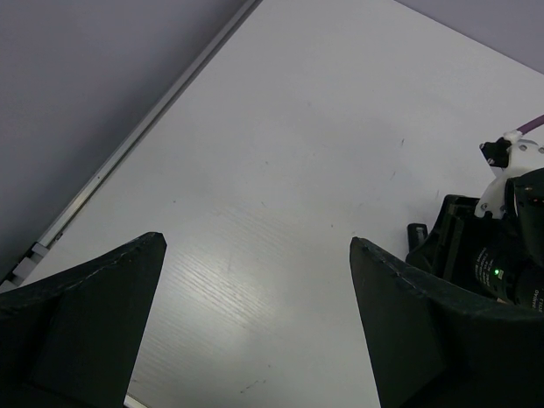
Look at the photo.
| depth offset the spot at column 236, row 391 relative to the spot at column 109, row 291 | 24 cm |
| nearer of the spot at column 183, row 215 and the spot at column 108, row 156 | The spot at column 183, row 215 |
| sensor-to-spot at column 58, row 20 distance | 31 cm |
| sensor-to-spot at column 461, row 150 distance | 49 cm |
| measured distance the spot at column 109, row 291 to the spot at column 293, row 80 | 46 cm |
